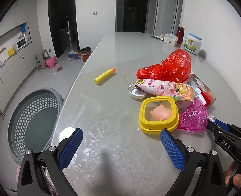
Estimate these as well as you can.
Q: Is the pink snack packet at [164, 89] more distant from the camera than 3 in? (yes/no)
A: Yes
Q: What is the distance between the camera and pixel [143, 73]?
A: 8.4 in
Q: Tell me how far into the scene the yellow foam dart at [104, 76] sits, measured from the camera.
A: 9.6 in
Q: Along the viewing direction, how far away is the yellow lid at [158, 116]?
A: 5.6 in
